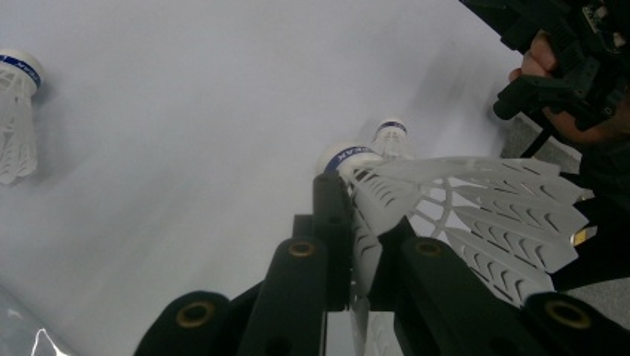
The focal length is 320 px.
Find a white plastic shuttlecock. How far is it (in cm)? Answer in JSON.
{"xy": [20, 67], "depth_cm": 19.2}
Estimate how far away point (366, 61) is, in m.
0.33
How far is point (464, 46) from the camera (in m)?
0.39
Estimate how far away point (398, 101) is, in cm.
32.0
